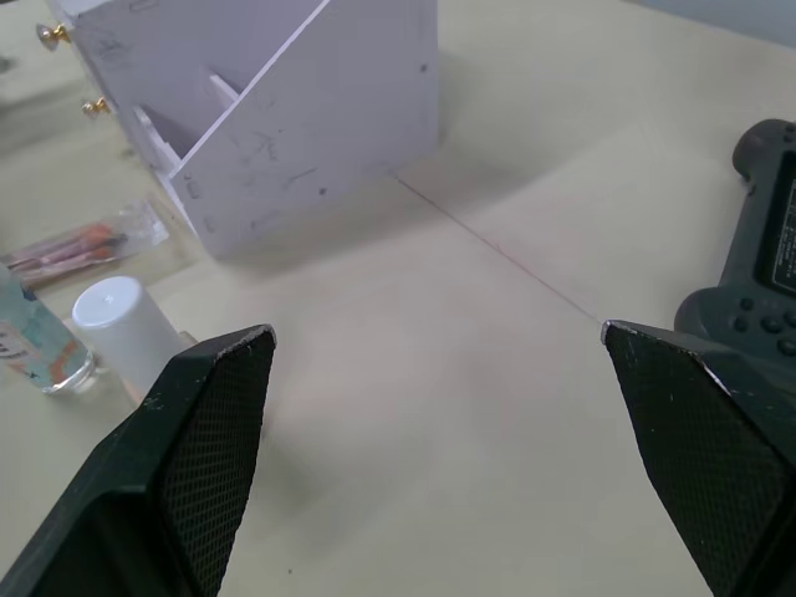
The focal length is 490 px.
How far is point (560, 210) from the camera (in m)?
0.32
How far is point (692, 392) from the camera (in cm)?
7.1
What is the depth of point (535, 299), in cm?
27.9
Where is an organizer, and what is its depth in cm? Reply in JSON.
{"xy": [261, 106], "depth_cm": 27.2}
